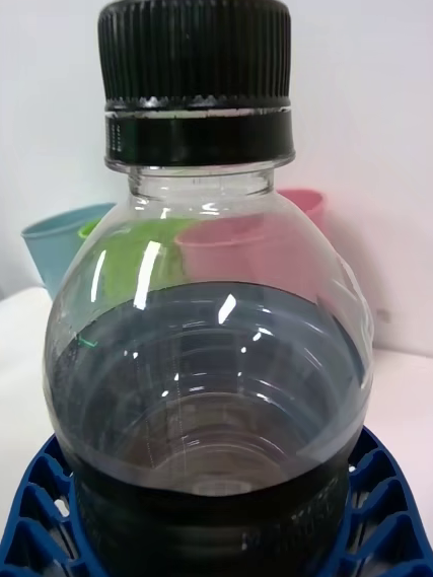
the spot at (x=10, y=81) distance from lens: 72 cm
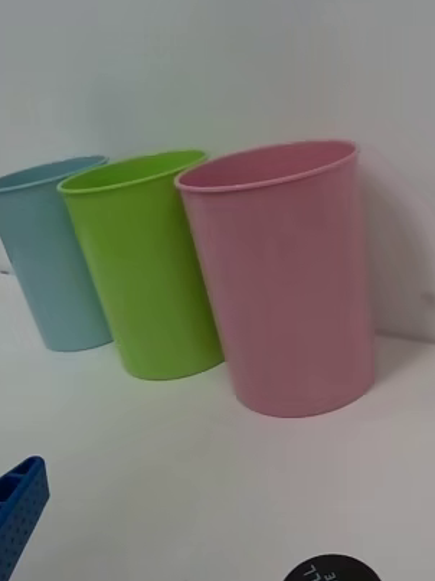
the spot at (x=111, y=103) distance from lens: 74 cm
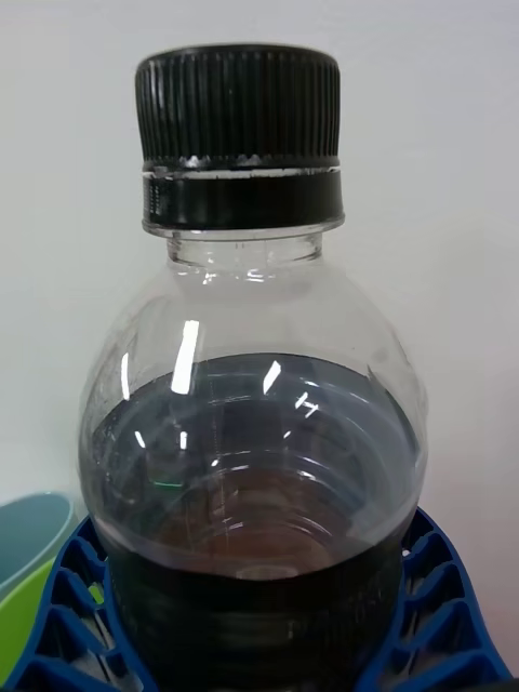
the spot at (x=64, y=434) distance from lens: 44 cm
